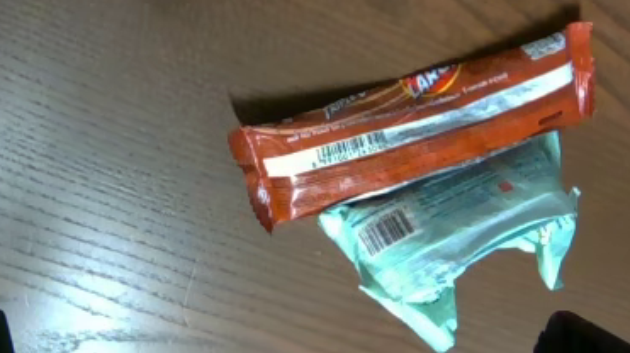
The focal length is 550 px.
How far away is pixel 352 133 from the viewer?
23.9cm

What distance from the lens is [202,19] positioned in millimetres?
224

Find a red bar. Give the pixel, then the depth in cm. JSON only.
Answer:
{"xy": [421, 119], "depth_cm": 24.8}

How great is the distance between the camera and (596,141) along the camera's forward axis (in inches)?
12.06

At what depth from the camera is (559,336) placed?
0.094 m

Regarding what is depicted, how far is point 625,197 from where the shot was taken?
1.072 feet

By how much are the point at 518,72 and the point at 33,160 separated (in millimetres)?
215

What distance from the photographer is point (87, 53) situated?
215 millimetres

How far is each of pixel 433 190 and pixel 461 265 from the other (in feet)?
0.120

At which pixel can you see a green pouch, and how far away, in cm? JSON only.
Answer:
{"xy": [454, 241], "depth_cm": 24.7}

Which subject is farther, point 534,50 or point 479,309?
point 479,309

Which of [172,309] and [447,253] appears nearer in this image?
[447,253]

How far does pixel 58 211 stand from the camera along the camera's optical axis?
23.5cm

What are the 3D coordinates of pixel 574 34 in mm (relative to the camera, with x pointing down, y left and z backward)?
(-65, -118, -257)

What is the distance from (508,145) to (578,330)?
178 millimetres

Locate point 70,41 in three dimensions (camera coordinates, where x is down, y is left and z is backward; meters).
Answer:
(-0.054, 0.098, -0.212)

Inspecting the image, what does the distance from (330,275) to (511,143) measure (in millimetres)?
110

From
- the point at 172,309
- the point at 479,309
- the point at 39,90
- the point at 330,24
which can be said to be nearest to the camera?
the point at 39,90

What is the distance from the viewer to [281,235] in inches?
10.69
